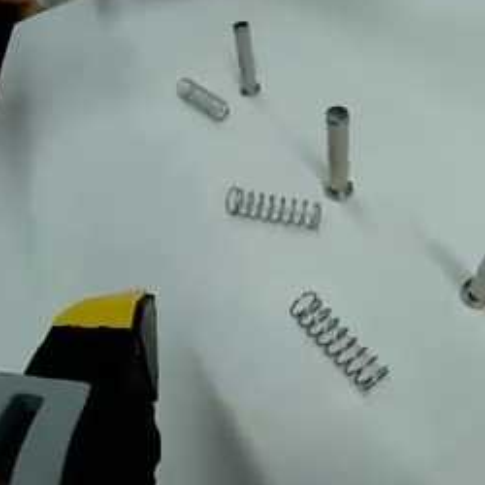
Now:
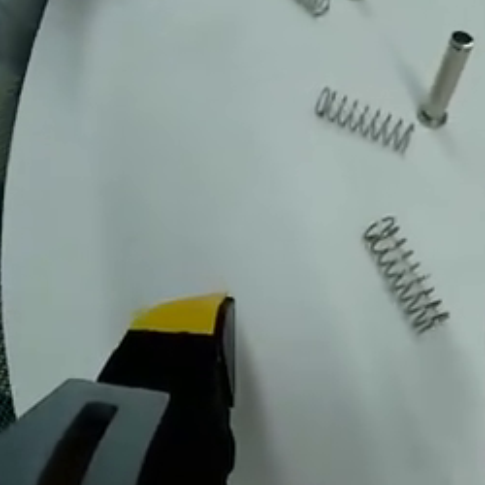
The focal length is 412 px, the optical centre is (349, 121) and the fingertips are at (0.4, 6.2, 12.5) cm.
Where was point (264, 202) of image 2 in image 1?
[197, 301]
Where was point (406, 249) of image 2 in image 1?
[333, 317]
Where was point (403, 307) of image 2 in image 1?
[343, 370]
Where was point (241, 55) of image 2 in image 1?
[156, 172]
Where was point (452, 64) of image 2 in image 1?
[337, 139]
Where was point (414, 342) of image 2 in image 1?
[362, 400]
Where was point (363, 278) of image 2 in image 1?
[300, 350]
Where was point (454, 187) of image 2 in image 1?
[371, 249]
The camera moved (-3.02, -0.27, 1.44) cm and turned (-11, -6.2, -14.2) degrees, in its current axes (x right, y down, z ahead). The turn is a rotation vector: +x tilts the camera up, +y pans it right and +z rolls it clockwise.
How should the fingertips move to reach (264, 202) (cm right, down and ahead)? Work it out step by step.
Match in image 1: (197, 301)
Lens distortion: too large to triangulate
Estimated depth ≈ 18.2 cm
Right of the camera ≈ -3.9 cm
Down from the camera ≈ 3.7 cm
Offset = (right, down, depth) - fingertips = (-3.9, 3.7, 18.2) - (0.4, 6.2, 12.5) = (-4.3, -2.5, 5.7) cm
Is that point where the fingertips would close? no
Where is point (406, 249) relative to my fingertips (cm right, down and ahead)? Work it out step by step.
Match in image 1: (333, 317)
Lens distortion: too large to triangulate
Estimated depth ≈ 17.5 cm
Right of the camera ≈ 2.5 cm
Down from the camera ≈ 5.7 cm
Offset = (right, down, depth) - fingertips = (2.5, 5.7, 17.5) - (0.4, 6.2, 12.5) = (2.1, -0.5, 5.0) cm
Is that point where the fingertips would close? no
